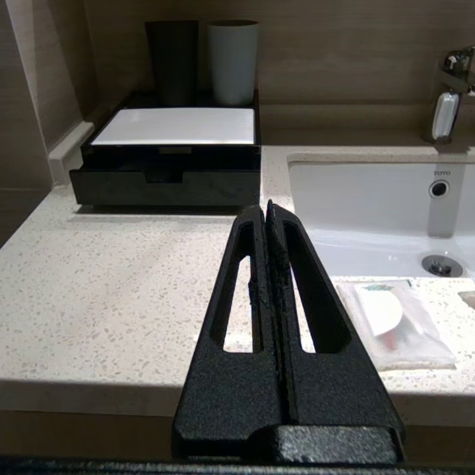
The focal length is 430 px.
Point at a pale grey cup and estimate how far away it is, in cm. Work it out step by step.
Position in the image: (233, 33)
Opposite edges: (210, 63), (256, 63)
Apparent span = 256 - 210 = 46 px
True span ~ 6.5 cm
Distance = focal length * true span / apparent span = 430 * 6.5 / 46 = 60.8 cm
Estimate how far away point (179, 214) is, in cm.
49.9
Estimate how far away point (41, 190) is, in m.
0.57
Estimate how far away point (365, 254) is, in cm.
67.4
